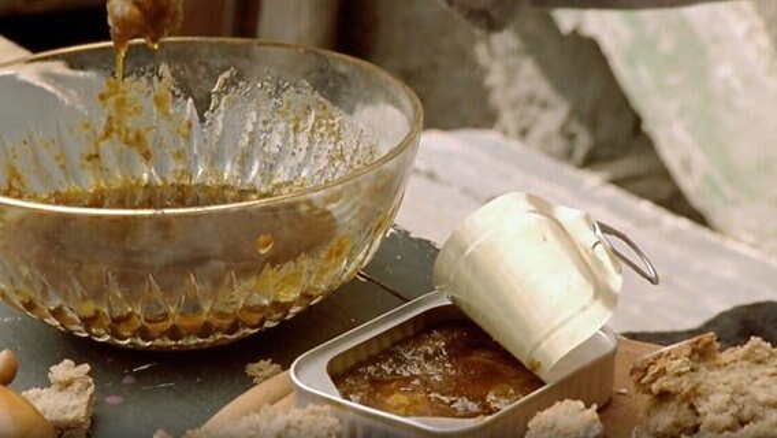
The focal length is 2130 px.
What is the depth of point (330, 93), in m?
0.66
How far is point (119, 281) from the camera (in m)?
0.57
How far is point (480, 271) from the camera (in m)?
0.57
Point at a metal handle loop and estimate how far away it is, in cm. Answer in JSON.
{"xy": [624, 258], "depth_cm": 57.1}
